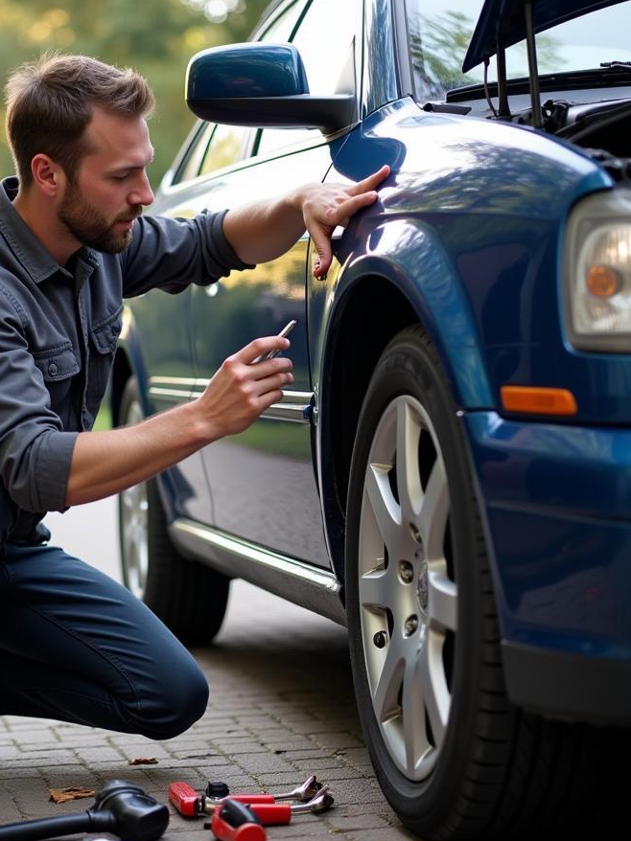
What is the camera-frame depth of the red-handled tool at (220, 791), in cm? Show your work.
Opposite edges: (168, 798), (327, 790)
True size across the view ≈ 32.7 cm
Size in pixels = √((327 − 168)² + (798 − 790)²) = 159 px
Focal length ≈ 1530 px
Distance = focal length × true size ÷ size in pixels = 1530 × 32.7 ÷ 159 = 314.7 cm
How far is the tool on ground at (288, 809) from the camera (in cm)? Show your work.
Opposite edges: (235, 801), (331, 793)
True size across the view ≈ 18.9 cm
Size in pixels = √((331 − 235)² + (801 − 793)²) = 96 px
Distance = focal length × true size ÷ size in pixels = 1530 × 18.9 ÷ 96 = 301.2 cm
